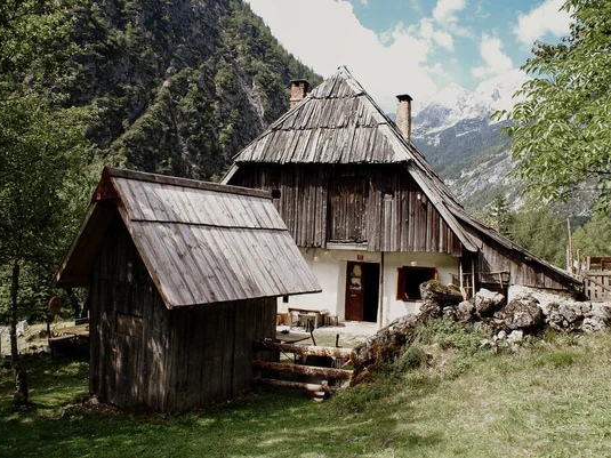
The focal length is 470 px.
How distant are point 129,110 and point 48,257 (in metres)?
58.5

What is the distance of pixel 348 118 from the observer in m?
19.3

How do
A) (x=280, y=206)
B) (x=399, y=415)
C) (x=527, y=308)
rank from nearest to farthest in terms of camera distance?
(x=399, y=415) → (x=527, y=308) → (x=280, y=206)

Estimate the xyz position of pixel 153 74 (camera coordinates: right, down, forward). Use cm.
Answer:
(-2425, -2464, 7552)

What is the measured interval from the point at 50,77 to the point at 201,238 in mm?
7645

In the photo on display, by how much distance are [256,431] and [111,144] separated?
6052 cm

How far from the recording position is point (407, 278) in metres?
19.0

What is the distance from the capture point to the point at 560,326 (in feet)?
34.1

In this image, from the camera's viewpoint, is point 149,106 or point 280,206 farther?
point 149,106

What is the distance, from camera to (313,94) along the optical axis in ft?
68.0

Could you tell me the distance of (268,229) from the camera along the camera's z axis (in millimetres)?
11774

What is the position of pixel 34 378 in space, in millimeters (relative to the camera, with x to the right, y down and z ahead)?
(-7958, 4400, 13958)

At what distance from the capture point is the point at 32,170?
1354cm

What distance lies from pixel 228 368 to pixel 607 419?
22.6ft

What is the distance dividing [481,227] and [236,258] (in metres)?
10.1

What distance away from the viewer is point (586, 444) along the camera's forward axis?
19.5 feet

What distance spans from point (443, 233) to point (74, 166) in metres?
13.2

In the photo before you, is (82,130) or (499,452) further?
(82,130)

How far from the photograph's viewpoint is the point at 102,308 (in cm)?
1023

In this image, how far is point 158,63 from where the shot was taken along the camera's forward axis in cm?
7746

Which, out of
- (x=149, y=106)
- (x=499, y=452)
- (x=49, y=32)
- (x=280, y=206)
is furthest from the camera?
(x=149, y=106)

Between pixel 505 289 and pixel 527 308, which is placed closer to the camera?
pixel 527 308

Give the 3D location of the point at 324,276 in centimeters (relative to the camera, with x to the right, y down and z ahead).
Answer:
(82, 201, 1974)
